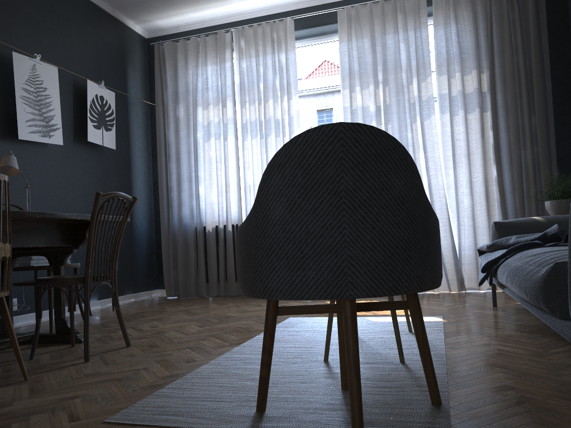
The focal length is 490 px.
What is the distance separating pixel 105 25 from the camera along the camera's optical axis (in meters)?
4.95

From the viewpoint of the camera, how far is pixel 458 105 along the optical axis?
14.7ft

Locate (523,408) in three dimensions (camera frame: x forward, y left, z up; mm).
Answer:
(1422, -684, -536)

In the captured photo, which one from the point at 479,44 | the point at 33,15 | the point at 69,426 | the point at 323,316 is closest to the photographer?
the point at 69,426

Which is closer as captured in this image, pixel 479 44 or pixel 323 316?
pixel 323 316

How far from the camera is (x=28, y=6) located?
4002 mm

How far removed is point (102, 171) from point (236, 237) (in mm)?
1455

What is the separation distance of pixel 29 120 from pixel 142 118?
5.77ft

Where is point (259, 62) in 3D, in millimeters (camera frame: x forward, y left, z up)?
(5047, 270, 1626)

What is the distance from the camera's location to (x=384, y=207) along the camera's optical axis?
130cm

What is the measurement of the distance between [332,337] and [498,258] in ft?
3.32

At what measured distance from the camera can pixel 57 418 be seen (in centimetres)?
155

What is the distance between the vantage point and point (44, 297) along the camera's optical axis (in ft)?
13.0

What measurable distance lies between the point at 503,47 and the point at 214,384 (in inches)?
158

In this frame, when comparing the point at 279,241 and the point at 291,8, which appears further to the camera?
the point at 291,8

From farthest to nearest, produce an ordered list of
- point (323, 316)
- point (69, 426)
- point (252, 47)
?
point (252, 47) > point (323, 316) > point (69, 426)

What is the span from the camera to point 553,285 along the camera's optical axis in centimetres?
159

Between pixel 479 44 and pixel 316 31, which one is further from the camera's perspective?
pixel 316 31

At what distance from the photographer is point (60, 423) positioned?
1497mm

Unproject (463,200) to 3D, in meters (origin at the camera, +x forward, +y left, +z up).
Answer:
(4.42, -1.59, 0.19)

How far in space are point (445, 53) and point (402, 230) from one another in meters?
3.75

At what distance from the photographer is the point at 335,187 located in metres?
1.28

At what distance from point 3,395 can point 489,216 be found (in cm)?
387
